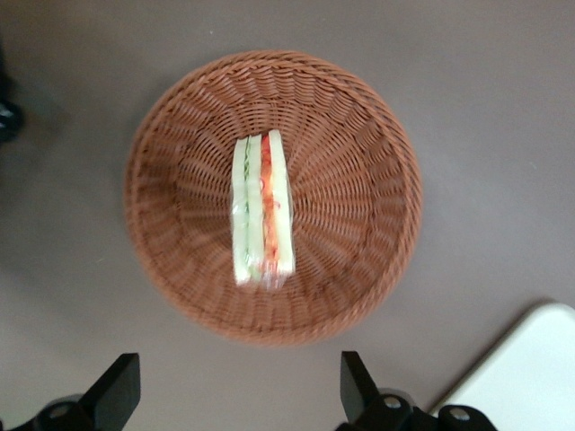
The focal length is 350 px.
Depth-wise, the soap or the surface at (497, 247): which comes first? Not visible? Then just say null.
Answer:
null
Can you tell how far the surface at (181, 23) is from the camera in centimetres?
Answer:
35.6 centimetres.
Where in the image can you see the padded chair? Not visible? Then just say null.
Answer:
null
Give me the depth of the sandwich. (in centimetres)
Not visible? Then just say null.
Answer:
29.3 centimetres.
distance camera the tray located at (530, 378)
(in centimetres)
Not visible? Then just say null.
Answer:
42.6 centimetres.
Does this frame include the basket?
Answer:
Yes.
